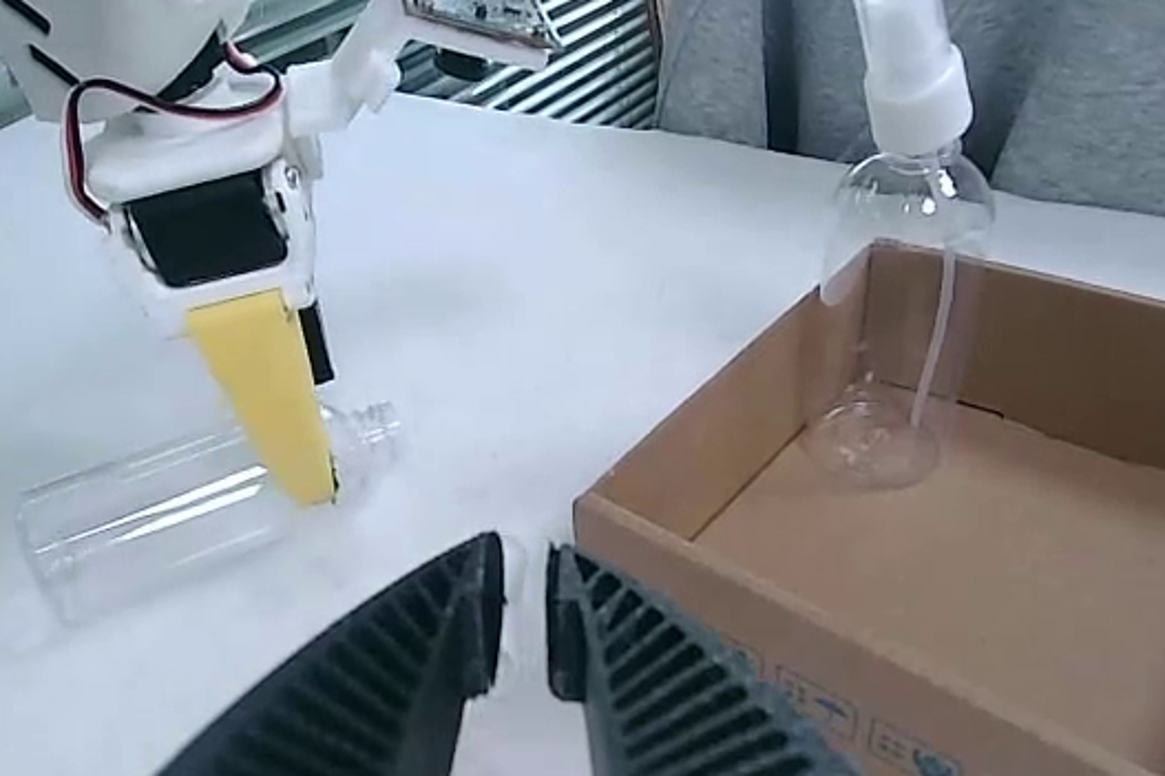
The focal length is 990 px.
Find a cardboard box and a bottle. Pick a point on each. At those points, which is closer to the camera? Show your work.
Cardboard box: pixel (1017, 631), depth ≈ 26.4 cm
Bottle: pixel (885, 365), depth ≈ 30.3 cm
Comparison: 26.4 < 30.3
Closer to the camera: cardboard box
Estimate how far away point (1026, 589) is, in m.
0.28
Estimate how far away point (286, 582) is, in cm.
29.3
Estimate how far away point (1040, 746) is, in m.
0.18
